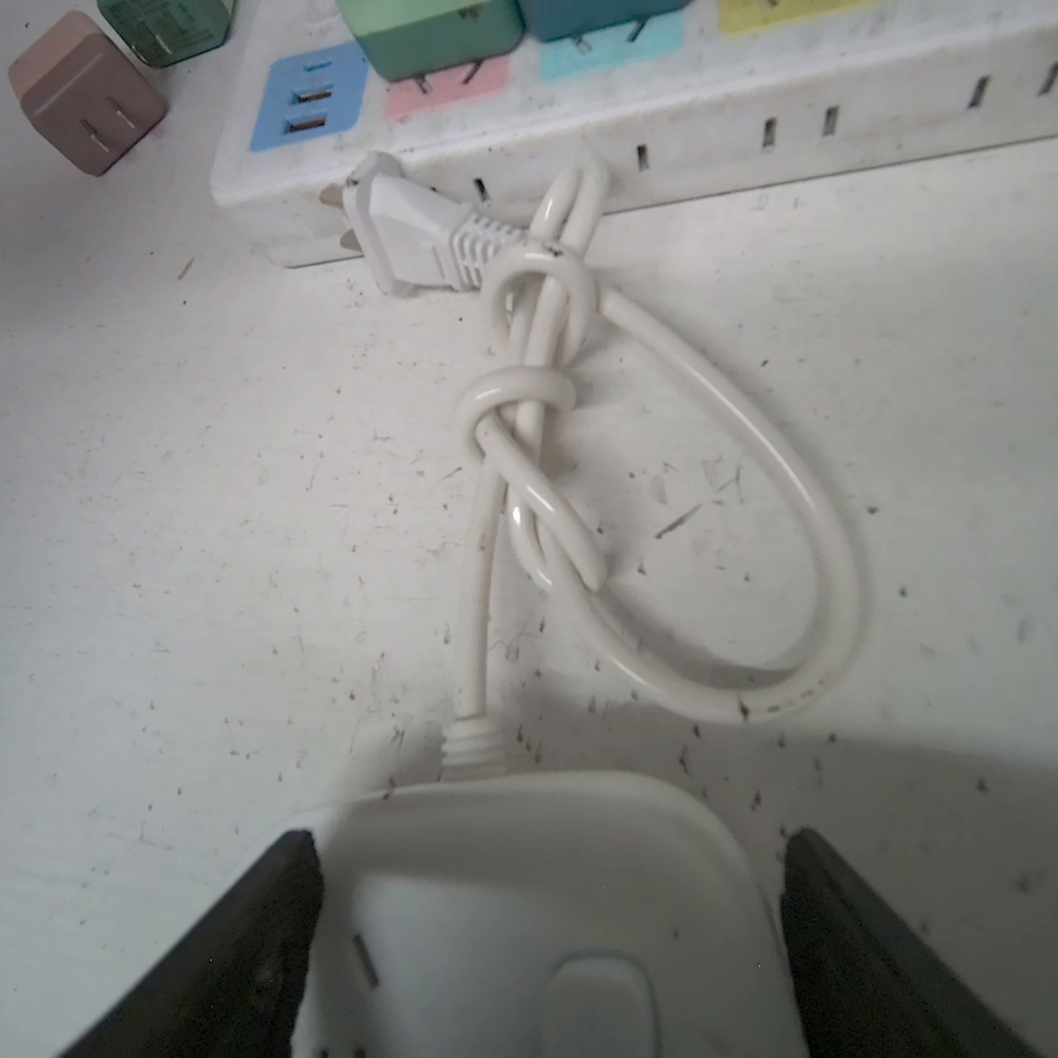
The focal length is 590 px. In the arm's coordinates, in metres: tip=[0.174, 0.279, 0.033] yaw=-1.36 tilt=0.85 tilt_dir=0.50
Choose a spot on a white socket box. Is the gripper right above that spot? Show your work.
White socket box: pixel (514, 880)
Going straight down, the gripper lands at: (546, 858)
Gap right in the picture ≈ -0.003 m
Gap up in the picture ≈ -0.001 m
Picture right, in the arm's axes = (cos(yaw), sin(yaw)) = (cos(-1.36), sin(-1.36)) = (0.209, -0.978)
Picture up, in the arm's axes = (-sin(yaw), cos(yaw)) = (0.978, 0.209)
Move = gap right × picture right + gap up × picture up = -0.003 × (0.209, -0.978) + (-0.001) × (0.978, 0.209) = (-0.002, 0.003) m
Goal = tip + move = (0.174, 0.279) + (-0.002, 0.003) = (0.172, 0.282) m
Distance to move = √((-0.002)² + 0.003²) = 0.004 m
Lined up (within 0.02 m)? 0.004 < 0.02, so yes
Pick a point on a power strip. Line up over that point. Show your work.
Power strip: pixel (717, 120)
Going straight down, the gripper lands at: (546, 858)
Gap right in the picture ≈ 0.040 m
Gap up in the picture ≈ 0.142 m
Picture right, in the arm's axes = (cos(yaw), sin(yaw)) = (cos(-1.36), sin(-1.36)) = (0.209, -0.978)
Picture up, in the arm's axes = (-sin(yaw), cos(yaw)) = (0.978, 0.209)
Move = gap right × picture right + gap up × picture up = 0.040 × (0.209, -0.978) + 0.142 × (0.978, 0.209) = (0.147, -0.009) m
Goal = tip + move = (0.174, 0.279) + (0.147, -0.009) = (0.321, 0.270) m
Distance to move = √(0.147² + (-0.009)²) = 0.147 m
Lined up before the move (within 0.02 m)? 0.147 ≥ 0.02, so no
